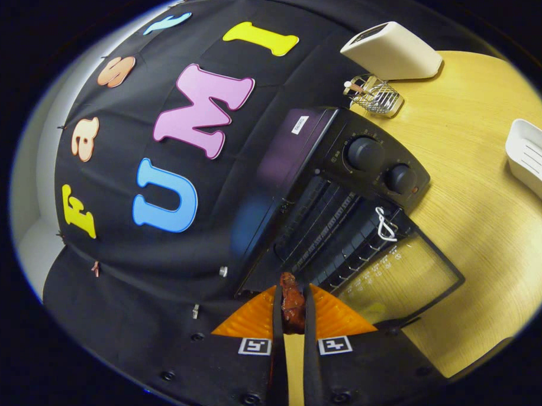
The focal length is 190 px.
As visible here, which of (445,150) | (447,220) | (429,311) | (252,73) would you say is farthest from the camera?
(252,73)

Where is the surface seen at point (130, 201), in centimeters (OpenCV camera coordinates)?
(-65.6, -1.6, 72.6)

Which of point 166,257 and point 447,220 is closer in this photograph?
point 447,220

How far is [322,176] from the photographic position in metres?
0.184

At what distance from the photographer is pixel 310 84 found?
1.902 ft

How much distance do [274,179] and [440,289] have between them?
0.862ft

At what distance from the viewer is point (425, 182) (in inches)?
7.63

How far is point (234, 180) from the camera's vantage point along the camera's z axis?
73.8 centimetres

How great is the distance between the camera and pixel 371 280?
9.79 inches

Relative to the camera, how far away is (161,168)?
0.687m

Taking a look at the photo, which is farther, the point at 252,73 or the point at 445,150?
the point at 252,73

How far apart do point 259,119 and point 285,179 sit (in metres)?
0.541

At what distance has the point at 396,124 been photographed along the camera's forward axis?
32.4cm

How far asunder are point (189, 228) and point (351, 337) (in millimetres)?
850

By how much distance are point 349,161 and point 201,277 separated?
2.977 feet

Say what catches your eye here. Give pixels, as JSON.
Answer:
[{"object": "white cord", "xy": [384, 226]}, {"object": "oven", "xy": [320, 183]}, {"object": "table", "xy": [474, 224]}, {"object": "food", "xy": [292, 301]}, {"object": "small wire basket", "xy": [375, 96]}, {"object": "wire rack", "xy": [320, 230]}]

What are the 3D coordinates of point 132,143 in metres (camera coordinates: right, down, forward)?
(-0.591, -0.288, 0.620)

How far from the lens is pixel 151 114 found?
579 mm
